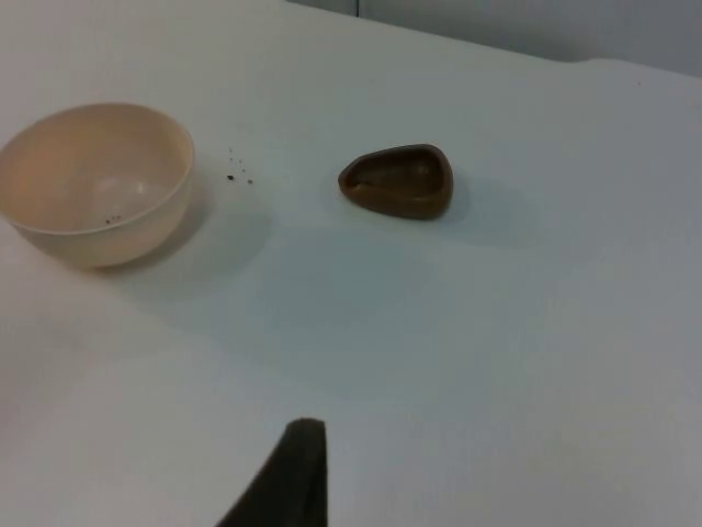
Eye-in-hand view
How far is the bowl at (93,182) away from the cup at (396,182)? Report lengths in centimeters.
~24.9 centimeters
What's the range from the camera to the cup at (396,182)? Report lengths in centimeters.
~55.1 centimeters
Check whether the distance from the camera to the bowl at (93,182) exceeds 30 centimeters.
yes
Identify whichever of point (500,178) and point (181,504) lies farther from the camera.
point (500,178)
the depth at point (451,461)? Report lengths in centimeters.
~40.9 centimeters
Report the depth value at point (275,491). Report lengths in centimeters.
~9.1 centimeters
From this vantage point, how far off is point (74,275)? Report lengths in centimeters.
~50.9 centimeters
